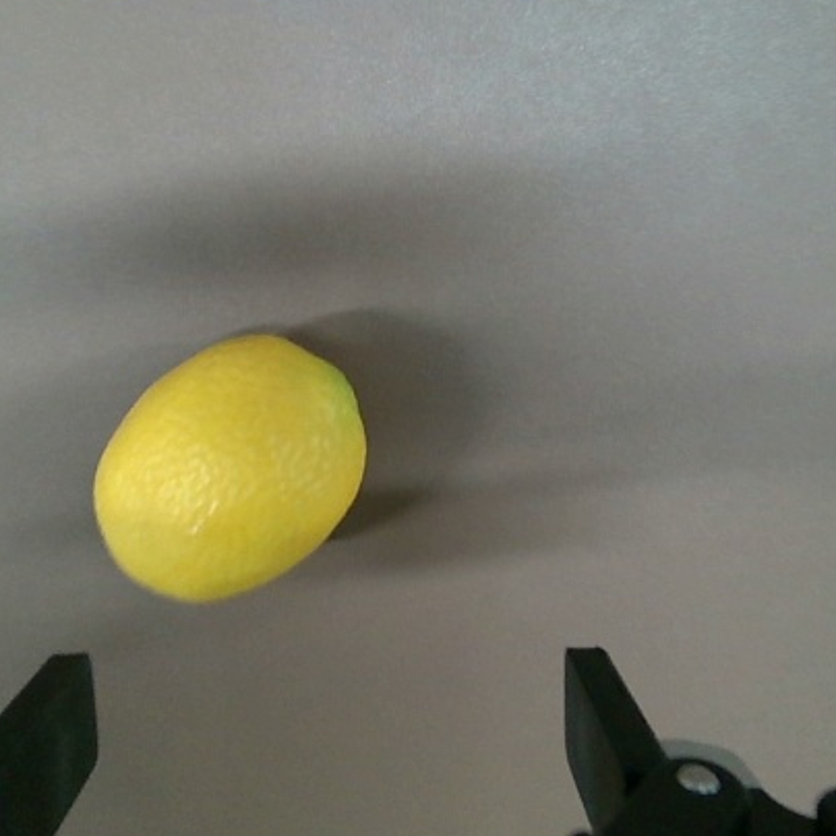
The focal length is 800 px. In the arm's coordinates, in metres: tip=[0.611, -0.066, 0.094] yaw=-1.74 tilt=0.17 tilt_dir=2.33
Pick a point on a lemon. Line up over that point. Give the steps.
Lemon: at (234, 464)
Spot straight below the gripper: (378, 477)
Offset right in the picture ≈ -0.029 m
Offset up in the picture ≈ 0.027 m
Picture right, in the arm's axes = (cos(yaw), sin(yaw)) = (cos(-1.74), sin(-1.74)) = (-0.168, -0.986)
Picture up, in the arm's axes = (-sin(yaw), cos(yaw)) = (0.986, -0.168)
Move = offset right × picture right + offset up × picture up = -0.029 × (-0.168, -0.986) + 0.027 × (0.986, -0.168) = (0.031, 0.024) m
Target = tip + move = (0.611, -0.066) + (0.031, 0.024) = (0.642, -0.042) m
Distance to move = √(0.031² + 0.024²) = 0.039 m
Already lined up (within 0.02 m)? 0.039 ≥ 0.02, so no
